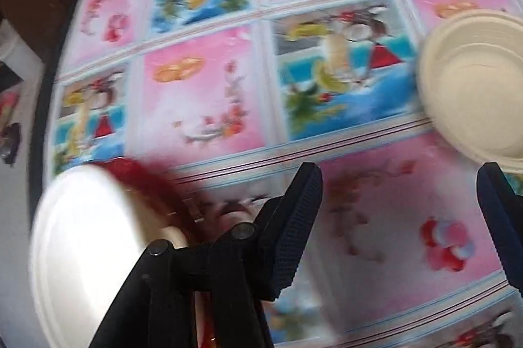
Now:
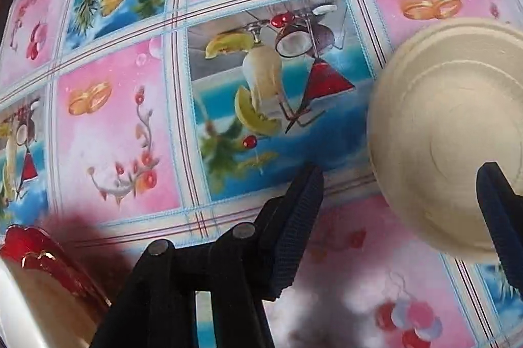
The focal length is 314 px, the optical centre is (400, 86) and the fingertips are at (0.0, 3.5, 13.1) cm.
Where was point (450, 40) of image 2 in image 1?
[471, 27]
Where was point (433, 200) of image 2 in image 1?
[465, 143]
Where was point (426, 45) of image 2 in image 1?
[453, 30]
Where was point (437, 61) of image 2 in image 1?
[462, 43]
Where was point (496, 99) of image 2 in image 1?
[509, 73]
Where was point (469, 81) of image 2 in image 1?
[487, 59]
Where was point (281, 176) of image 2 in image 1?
[351, 121]
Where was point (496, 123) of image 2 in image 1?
[510, 90]
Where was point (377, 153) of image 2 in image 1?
[422, 106]
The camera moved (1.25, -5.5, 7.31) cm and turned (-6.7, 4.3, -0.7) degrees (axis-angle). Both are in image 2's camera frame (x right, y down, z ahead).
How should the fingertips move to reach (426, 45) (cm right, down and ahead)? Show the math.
Match in image 1: (453, 30)
Lens distortion: small
Corrected for the turn = (453, 30) rotated by (6.7, -4.3, 0.7) degrees = (431, -8)
Shift in y = -8 - 45 = -53 px
Pixels from centre = -8 - 86 = -94 px
Depth = (focal length * move down - pixels from centre * move ahead) / shift = (314 * (-5.5) - (-94) * 7.31) / (-53) = (-1727 - (-687.14)) / (-53) = -1039.86 / (-53) = 19.6 cm
Right of the camera = (x - centre x) * depth / focal length = (426 - 400) * 19.6 / 314 = 1.6 cm
Down from the camera = (y - centre y) * depth / focal length = (45 - 86) * 19.6 / 314 = -2.6 cm
From the fingertips = (right, down, depth) - fingertips = (1.6, -2.6, 19.6) - (0.0, 3.5, 13.1) = (1.6, -6.1, 6.5) cm
Between the fingers? no
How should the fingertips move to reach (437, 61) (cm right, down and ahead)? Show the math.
Match in image 1: (462, 43)
Lens distortion: small
Corrected for the turn = (462, 43) rotated by (6.7, -4.3, 0.7) degrees = (440, 6)
Shift in y = 6 - 61 = -55 px
Pixels from centre = 6 - 86 = -80 px
Depth = (focal length * move down - pixels from centre * move ahead) / shift = (314 * (-5.5) - (-80) * 7.31) / (-55) = (-1727 - (-584.8)) / (-55) = -1142.2 / (-55) = 20.8 cm
Right of the camera = (x - centre x) * depth / focal length = (437 - 400) * 20.8 / 314 = 2.5 cm
Down from the camera = (y - centre y) * depth / focal length = (61 - 86) * 20.8 / 314 = -1.7 cm
From the fingertips = (right, down, depth) - fingertips = (2.5, -1.7, 20.8) - (0.0, 3.5, 13.1) = (2.5, -5.2, 7.7) cm
Between the fingers? no
